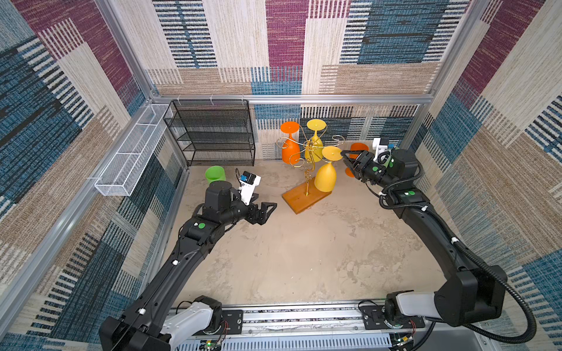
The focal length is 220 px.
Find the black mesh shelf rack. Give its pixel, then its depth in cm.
(210, 132), 113.0 cm
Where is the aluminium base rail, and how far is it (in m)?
(330, 328), 0.739 m
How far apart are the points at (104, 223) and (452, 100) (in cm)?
133.2
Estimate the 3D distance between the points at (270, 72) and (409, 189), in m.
0.681
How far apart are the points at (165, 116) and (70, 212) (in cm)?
46.5
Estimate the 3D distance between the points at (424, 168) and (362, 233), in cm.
45.6
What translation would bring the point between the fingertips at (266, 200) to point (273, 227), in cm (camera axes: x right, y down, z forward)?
1.3, 14.0, 24.2
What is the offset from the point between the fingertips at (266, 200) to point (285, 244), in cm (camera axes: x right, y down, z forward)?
6.4, 20.0, 19.9
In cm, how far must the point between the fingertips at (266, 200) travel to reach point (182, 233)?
29.5
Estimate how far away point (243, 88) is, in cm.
95.2
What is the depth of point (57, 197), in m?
0.555
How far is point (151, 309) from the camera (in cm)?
40.0
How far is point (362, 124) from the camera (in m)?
1.128
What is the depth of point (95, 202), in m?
0.672
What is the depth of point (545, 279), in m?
0.574
